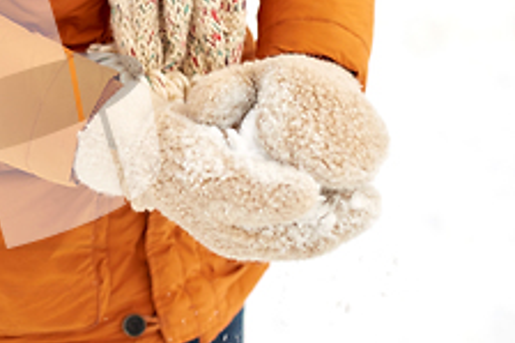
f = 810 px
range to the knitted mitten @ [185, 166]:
73.0 centimeters.
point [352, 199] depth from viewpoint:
76.1 centimeters.
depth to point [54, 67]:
74.8 centimeters.
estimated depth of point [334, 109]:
73.8 centimeters.
